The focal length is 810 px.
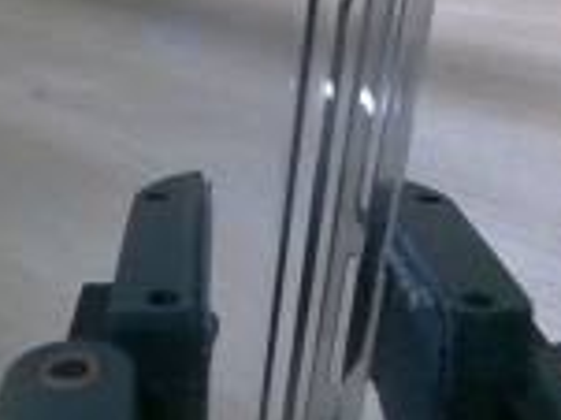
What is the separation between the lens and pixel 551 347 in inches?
2.97

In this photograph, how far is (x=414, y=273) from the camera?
3.24 inches

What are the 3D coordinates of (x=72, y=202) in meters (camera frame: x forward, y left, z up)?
(0.203, 0.053, 0.002)

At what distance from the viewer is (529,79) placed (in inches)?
6.31

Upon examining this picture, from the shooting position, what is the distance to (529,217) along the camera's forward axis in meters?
0.148

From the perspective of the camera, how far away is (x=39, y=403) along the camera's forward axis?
6.5 cm

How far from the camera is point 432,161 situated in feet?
0.527

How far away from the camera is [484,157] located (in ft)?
0.515

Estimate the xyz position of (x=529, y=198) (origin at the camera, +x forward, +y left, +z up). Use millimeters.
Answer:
(150, -44, 2)

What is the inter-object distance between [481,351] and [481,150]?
3.49 inches

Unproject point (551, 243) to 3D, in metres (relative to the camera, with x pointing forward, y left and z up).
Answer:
(0.145, -0.047, -0.006)

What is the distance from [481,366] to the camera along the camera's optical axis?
0.075 metres

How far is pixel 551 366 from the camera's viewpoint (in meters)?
0.073

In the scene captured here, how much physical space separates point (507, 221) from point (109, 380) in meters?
0.099
